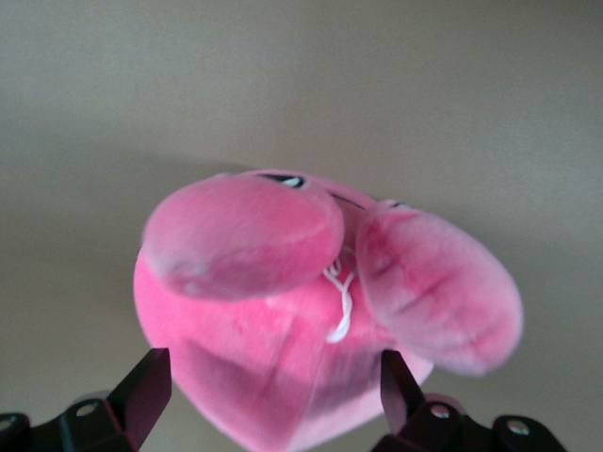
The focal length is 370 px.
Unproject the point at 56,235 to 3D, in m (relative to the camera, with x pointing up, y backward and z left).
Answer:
(-0.007, -0.284, 0.195)

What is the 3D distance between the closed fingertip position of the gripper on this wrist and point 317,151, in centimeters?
15.4

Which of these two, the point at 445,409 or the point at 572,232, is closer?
the point at 445,409

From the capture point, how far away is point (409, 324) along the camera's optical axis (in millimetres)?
102

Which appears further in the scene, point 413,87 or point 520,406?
point 520,406

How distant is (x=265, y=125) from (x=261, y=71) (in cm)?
3.7

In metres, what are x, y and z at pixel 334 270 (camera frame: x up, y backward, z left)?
(-0.015, -0.131, -0.011)

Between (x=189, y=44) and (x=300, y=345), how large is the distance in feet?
0.716

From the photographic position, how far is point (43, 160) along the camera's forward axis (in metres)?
0.271

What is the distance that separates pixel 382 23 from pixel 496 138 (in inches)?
4.47

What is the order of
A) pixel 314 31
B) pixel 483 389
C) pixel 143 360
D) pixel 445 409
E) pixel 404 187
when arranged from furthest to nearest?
pixel 483 389 → pixel 404 187 → pixel 314 31 → pixel 143 360 → pixel 445 409

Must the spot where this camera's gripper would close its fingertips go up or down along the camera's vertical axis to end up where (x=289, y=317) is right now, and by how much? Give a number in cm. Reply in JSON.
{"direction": "up", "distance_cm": 2.6}

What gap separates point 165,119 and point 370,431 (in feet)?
1.013

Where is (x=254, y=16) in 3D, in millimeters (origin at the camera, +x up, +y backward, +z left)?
(143, -245, 33)

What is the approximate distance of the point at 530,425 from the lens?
0.313ft

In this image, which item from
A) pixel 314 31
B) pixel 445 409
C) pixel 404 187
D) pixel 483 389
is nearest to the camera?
pixel 445 409

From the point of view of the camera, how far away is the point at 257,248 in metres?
0.091

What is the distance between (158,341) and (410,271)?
0.123m

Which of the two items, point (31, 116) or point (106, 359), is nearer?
point (31, 116)

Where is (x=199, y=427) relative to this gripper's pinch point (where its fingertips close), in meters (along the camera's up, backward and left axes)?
(-0.119, -0.158, 0.082)

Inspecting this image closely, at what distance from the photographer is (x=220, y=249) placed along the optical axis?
9.0cm

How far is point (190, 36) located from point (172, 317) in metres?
0.194

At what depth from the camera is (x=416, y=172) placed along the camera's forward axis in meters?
0.266

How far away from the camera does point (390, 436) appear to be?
8.9 centimetres

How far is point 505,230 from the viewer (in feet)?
0.901

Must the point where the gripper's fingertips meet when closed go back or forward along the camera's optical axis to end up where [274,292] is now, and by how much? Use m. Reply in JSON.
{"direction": "back", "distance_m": 0.061}

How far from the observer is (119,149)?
0.878ft
